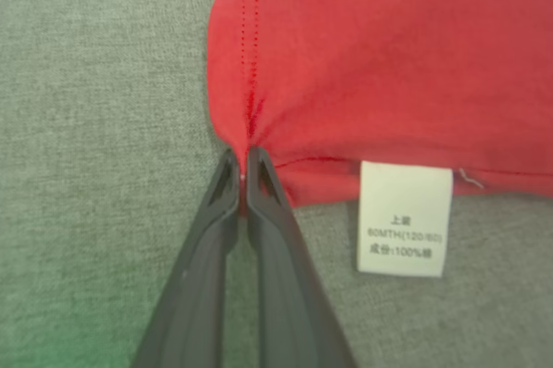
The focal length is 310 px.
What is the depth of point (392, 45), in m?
0.11
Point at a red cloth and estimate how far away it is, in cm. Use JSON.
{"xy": [430, 43], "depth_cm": 10.7}
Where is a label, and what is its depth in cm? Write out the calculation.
Position in the image: (404, 191)
Edges: (398, 275), (407, 166)
Size in pixels = √((407 − 398)² + (275 − 166)²) = 109 px
True size ≈ 3.3 cm
Depth = focal length × true size ÷ size in pixels = 310 × 3.3 ÷ 109 = 9.4 cm
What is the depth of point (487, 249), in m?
0.11
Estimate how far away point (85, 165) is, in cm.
9.6
